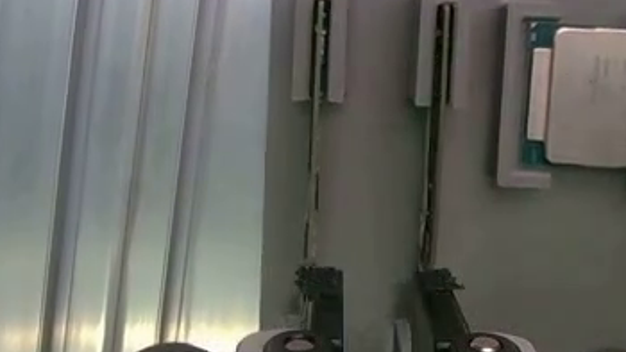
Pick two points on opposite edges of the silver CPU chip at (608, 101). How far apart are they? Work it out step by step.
Actual size ≈ 4.3 cm
Edges: (604, 167), (614, 28)
Size in the image = √((614 − 604)² + (167 − 28)²) = 139 px
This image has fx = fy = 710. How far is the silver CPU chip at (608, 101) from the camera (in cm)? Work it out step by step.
Depth = focal length × actual size ÷ size in the image = 710 × 4.3 ÷ 139 = 22.0 cm
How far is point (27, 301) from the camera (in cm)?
24.0
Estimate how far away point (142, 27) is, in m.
0.23
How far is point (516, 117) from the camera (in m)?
0.22
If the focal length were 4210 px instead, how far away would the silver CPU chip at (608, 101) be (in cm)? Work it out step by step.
Depth = focal length × actual size ÷ size in the image = 4210 × 4.3 ÷ 139 = 130.2 cm
